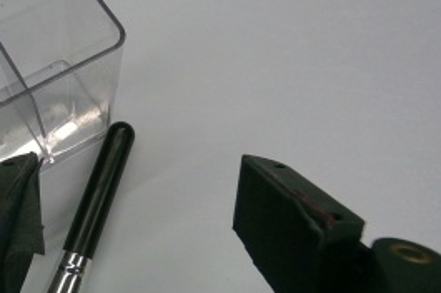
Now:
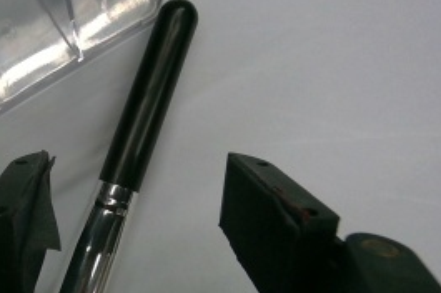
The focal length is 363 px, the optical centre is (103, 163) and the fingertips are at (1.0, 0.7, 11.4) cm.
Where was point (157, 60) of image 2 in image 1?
[105, 163]
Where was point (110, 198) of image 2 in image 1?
[70, 264]
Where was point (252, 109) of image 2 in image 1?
[178, 198]
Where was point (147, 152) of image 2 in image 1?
[98, 230]
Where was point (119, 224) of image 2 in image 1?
[77, 283]
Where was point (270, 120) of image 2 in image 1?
[192, 206]
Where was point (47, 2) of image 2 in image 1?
[25, 115]
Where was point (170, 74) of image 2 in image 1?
[115, 172]
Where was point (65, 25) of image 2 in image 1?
[39, 134]
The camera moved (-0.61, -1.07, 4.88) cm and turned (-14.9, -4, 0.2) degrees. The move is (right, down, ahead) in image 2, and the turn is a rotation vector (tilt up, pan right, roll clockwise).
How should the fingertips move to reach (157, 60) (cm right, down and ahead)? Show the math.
In image 1: (105, 163)
Lens distortion: small
Corrected for the turn = (105, 163) rotated by (14.9, 4, -0.2) degrees = (131, 66)
Shift in x = 131 - 157 = -26 px
Pixels from centre = 131 - 103 = 28 px
Depth = (focal length * move right - pixels from centre * move ahead) / shift = (363 * (-0.61) - 28 * 4.88) / (-26) = (-221.43 - 136.64) / (-26) = -358.07 / (-26) = 13.8 cm
Right of the camera = (x - centre x) * depth / focal length = (157 - 103) * 13.8 / 363 = 2.1 cm
Down from the camera = (y - centre y) * depth / focal length = (60 - 163) * 13.8 / 363 = -3.9 cm
From the fingertips = (right, down, depth) - fingertips = (2.1, -3.9, 13.8) - (1.0, 0.7, 11.4) = (1.1, -4.6, 2.4) cm
Between the fingers? no
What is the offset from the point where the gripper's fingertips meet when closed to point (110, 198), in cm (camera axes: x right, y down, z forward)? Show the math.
In image 1: (70, 264)
Lens distortion: small
Corrected for the turn = (70, 264) rotated by (14.9, 4, -0.2) degrees = (96, 167)
Shift in y = 167 - 198 = -31 px
Pixels from centre = 167 - 163 = 4 px
Depth = (focal length * move down - pixels from centre * move ahead) / shift = (363 * (-1.07) - 4 * 4.88) / (-31) = (-388.41 - 19.52) / (-31) = -407.93 / (-31) = 13.2 cm
Right of the camera = (x - centre x) * depth / focal length = (110 - 103) * 13.2 / 363 = 0.3 cm
Down from the camera = (y - centre y) * depth / focal length = (198 - 163) * 13.2 / 363 = 1.3 cm
From the fingertips = (right, down, depth) - fingertips = (0.3, 1.3, 13.2) - (1.0, 0.7, 11.4) = (-0.7, 0.6, 1.8) cm
Between the fingers? no
